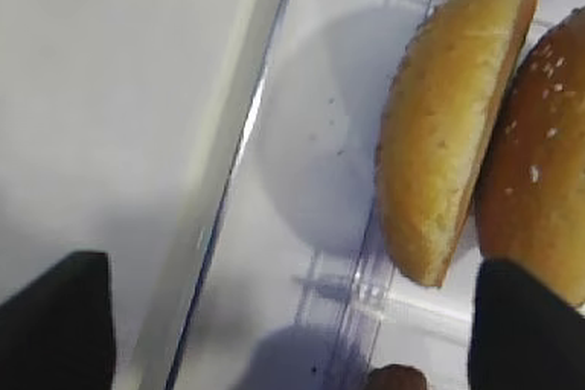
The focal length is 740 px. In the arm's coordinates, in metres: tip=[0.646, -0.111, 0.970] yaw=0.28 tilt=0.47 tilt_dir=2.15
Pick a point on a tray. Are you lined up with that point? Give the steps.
Tray: pixel (46, 19)
Where the gripper would land: (362, 238)
Error right in the picture ≈ -0.125 m
Error up in the picture ≈ 0.087 m
Picture right, in the arm's axes = (cos(yaw), sin(yaw)) = (cos(0.28), sin(0.28)) = (0.961, 0.276)
Picture up, in the arm's axes = (-sin(yaw), cos(yaw)) = (-0.276, 0.961)
Move = error right × picture right + error up × picture up = -0.125 × (0.961, 0.276) + 0.087 × (-0.276, 0.961) = (-0.144, 0.049) m
Target = tip + move = (0.646, -0.111) + (-0.144, 0.049) = (0.502, -0.062) m
Distance to move = √((-0.144)² + 0.049²) = 0.152 m
Lined up (within 0.02 m)? 0.152 ≥ 0.02, so no
